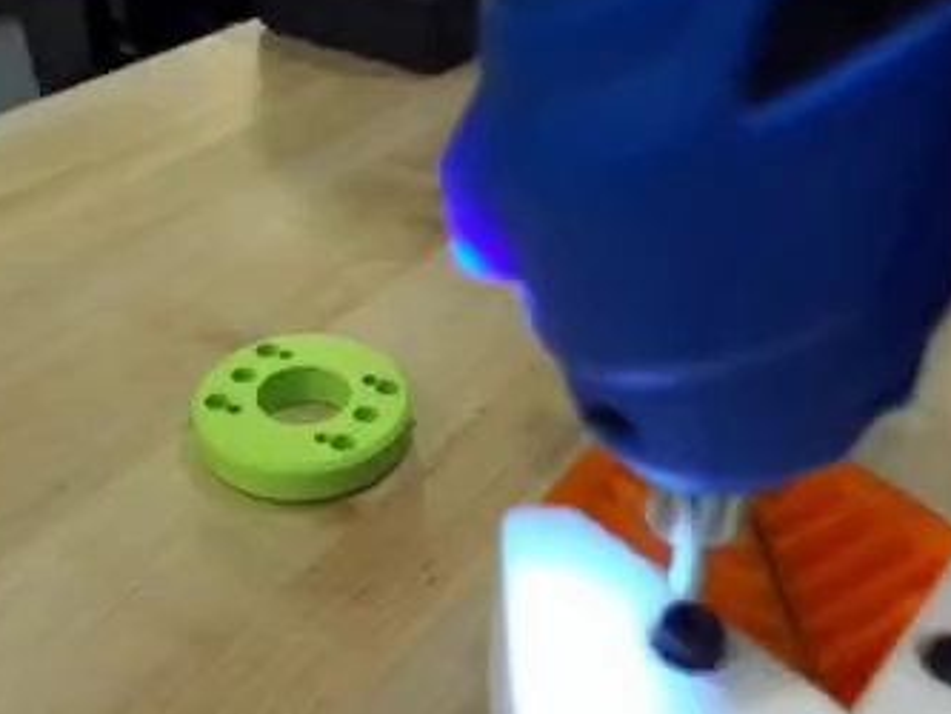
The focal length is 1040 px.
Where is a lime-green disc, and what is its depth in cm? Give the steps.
Position in the image: (301, 406)
Edges: (192, 418), (409, 418)
Span in the image = 409 - 192 = 217 px
Actual span ≈ 8.6 cm
Depth = focal length × actual span / span in the image = 1040 × 8.6 / 217 = 41.2 cm
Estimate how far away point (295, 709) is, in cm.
33.1
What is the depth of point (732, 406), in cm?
11.5
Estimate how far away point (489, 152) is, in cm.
11.1
